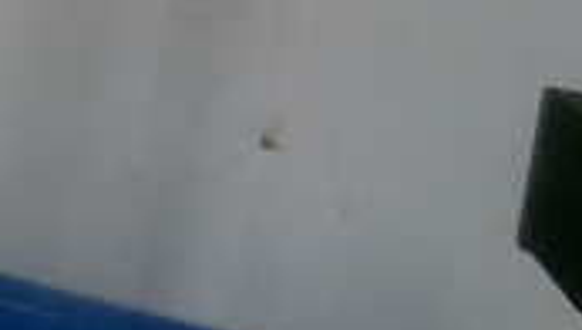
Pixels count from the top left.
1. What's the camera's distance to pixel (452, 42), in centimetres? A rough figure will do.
29 cm
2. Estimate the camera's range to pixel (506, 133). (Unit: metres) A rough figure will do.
0.30 m
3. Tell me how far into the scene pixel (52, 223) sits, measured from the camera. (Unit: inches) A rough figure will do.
12 in
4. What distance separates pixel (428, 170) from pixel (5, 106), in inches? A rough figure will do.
7 in
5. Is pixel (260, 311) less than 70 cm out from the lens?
yes
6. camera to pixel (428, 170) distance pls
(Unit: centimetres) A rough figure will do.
30 cm
